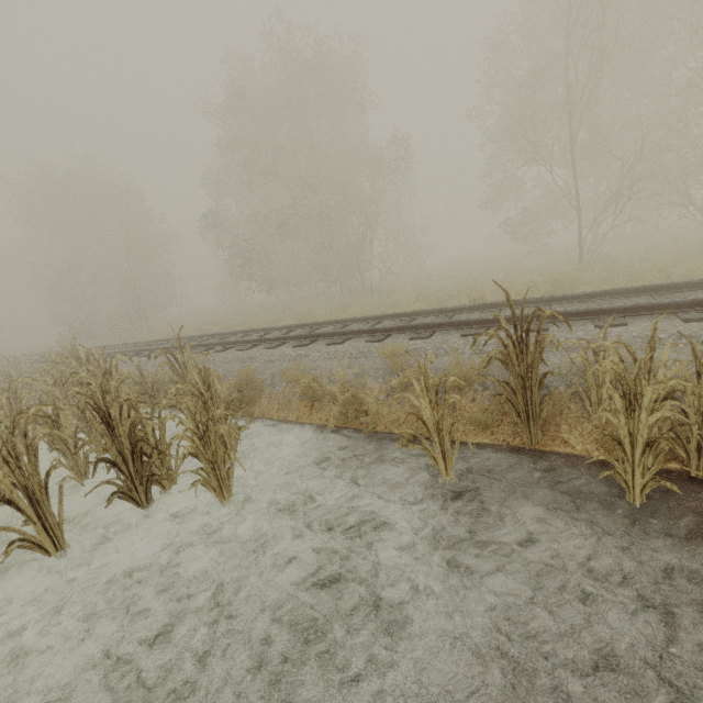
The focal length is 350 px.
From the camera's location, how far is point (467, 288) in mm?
13602

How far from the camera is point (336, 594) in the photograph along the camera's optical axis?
2795mm

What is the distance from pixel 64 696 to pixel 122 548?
1.54 meters

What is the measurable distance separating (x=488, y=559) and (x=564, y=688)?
0.88 meters

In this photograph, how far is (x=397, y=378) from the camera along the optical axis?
205 inches

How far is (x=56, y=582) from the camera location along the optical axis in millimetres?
3621

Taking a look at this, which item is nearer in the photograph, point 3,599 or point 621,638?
point 621,638

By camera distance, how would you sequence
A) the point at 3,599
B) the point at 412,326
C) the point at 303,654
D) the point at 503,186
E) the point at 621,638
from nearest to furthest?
the point at 621,638 → the point at 303,654 → the point at 3,599 → the point at 412,326 → the point at 503,186

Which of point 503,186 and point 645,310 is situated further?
point 503,186

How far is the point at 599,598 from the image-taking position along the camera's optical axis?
2.36 meters

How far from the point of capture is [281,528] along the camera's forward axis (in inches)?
144

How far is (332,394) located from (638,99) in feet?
82.2

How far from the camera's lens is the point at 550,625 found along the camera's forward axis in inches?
88.9

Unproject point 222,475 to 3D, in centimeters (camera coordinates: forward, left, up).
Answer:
(407, 149, -143)

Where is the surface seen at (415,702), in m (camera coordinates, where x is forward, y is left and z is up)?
(2.04, -0.37, -2.04)

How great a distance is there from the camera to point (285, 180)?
22266 mm

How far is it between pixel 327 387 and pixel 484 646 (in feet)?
12.9

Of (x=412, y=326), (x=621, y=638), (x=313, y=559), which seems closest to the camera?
(x=621, y=638)

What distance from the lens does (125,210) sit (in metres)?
34.1

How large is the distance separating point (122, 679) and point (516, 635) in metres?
2.76

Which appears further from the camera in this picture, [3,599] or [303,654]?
[3,599]

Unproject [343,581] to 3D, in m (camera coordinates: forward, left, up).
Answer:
(2.90, 0.07, -1.90)
